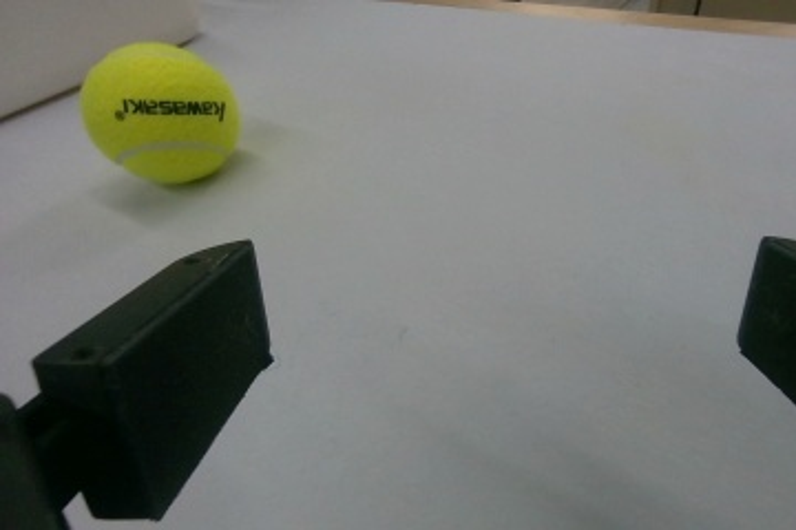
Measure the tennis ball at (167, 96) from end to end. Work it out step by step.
Real size: about 6.3 cm
Edges: (130, 171), (190, 53)
Size in pixels = sqrt((190 - 130)^2 + (171 - 53)^2) = 132 px
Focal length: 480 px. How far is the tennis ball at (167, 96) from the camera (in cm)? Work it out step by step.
Distance = focal length * real size / size in pixels = 480 * 6.3 / 132 = 22.9 cm
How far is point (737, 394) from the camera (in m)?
0.14
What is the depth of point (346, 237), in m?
0.21
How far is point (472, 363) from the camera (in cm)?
15.5
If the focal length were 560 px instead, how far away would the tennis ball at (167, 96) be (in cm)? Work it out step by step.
Distance = focal length * real size / size in pixels = 560 * 6.3 / 132 = 26.7 cm
